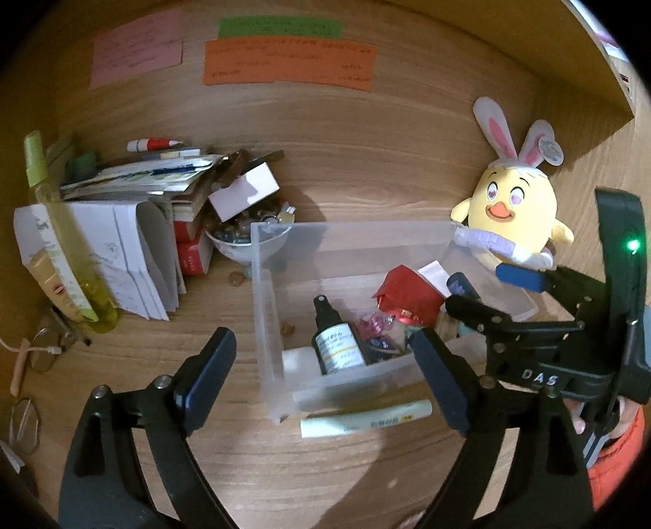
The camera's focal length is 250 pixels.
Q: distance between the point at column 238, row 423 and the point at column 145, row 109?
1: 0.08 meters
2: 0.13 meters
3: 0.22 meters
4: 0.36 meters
4

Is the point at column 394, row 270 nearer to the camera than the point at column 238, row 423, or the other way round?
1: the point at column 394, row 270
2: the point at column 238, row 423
2

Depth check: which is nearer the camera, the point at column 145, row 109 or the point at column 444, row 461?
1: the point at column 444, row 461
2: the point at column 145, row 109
1

